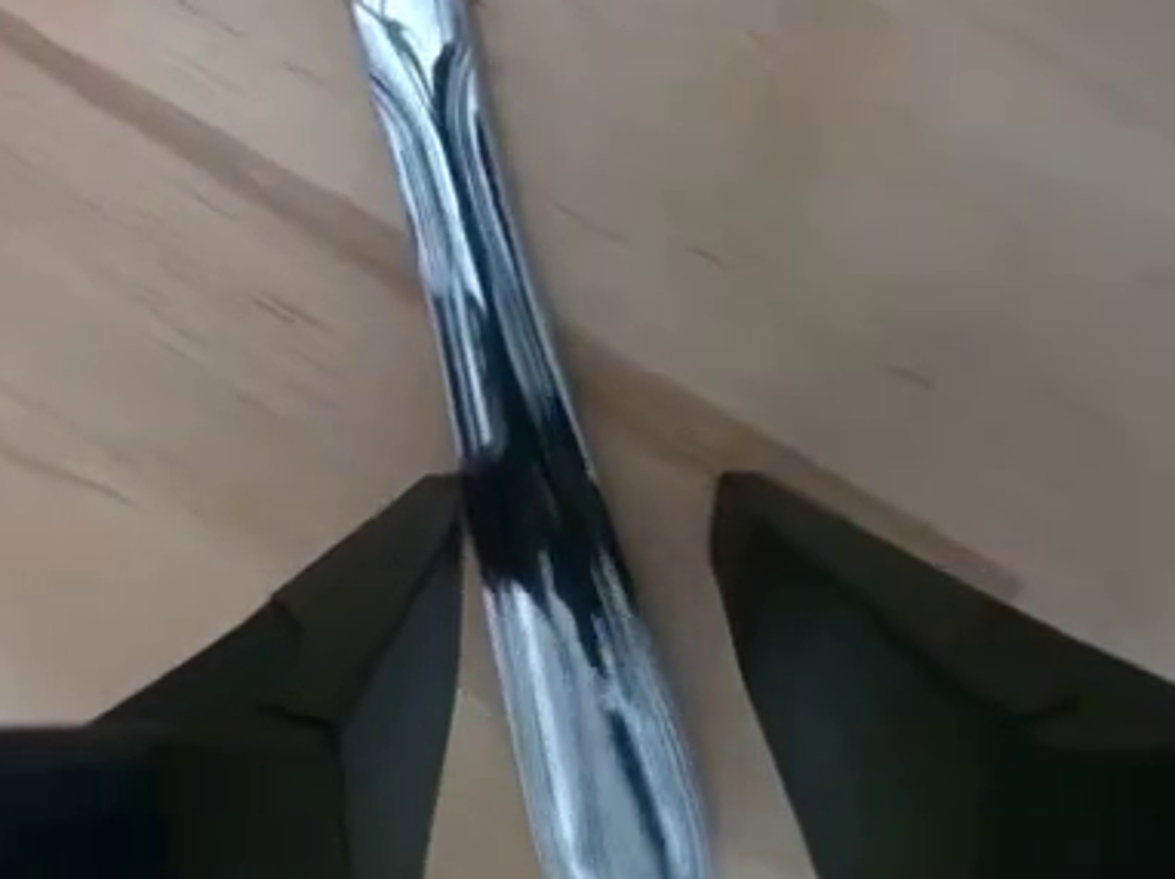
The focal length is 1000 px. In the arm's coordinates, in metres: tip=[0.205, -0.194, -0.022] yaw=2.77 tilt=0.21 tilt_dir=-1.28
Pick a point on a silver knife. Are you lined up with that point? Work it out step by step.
Silver knife: pixel (592, 714)
Spot straight below the gripper: (595, 515)
Gap right in the picture: about 0.001 m
Gap up in the picture: about -0.014 m
Picture right, in the arm's axes = (cos(yaw), sin(yaw)) = (cos(2.77), sin(2.77)) = (-0.932, 0.363)
Picture up, in the arm's axes = (-sin(yaw), cos(yaw)) = (-0.363, -0.932)
Move = gap right * picture right + gap up * picture up = 0.001 * (-0.932, 0.363) + (-0.014) * (-0.363, -0.932) = (0.004, 0.013) m
Target = tip + move = (0.205, -0.194) + (0.004, 0.013) = (0.209, -0.181) m
Length of the move = sqrt(0.004^2 + 0.013^2) = 0.014 m
Lined up (within 0.02 m)? 0.014 < 0.02, so yes
